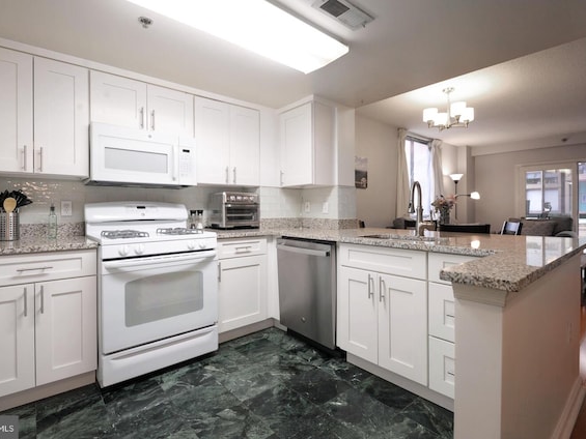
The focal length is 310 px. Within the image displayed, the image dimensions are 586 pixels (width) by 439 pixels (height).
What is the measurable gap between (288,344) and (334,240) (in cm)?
95

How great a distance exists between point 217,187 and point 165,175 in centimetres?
73

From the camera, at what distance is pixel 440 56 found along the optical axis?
7.36ft

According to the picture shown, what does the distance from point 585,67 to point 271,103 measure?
3.17 m

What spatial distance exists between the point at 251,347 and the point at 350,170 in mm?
1970

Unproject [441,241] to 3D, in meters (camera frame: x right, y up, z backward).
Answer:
(0.88, -0.13, -1.92)

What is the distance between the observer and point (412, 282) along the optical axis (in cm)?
184

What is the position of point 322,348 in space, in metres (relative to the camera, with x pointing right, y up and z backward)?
(0.22, -0.98, -2.41)

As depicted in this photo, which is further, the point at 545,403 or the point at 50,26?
the point at 50,26

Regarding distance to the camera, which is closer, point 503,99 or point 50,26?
point 50,26

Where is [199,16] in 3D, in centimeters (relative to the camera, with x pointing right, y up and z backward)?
(-50, 110, -167)

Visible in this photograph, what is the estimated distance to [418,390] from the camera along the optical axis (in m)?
1.87

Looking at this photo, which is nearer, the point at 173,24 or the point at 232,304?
the point at 173,24

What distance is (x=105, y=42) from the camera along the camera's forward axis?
196 cm

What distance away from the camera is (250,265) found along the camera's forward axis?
2677mm

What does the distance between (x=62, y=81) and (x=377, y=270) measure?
2.46 m

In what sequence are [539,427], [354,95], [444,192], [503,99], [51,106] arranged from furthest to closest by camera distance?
[444,192], [503,99], [354,95], [51,106], [539,427]

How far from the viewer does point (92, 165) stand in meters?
2.10

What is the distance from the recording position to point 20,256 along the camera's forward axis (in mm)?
1645

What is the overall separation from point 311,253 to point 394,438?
47.9 inches

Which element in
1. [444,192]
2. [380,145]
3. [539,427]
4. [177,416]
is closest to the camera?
[539,427]

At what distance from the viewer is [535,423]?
3.75 feet

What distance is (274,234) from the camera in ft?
9.09
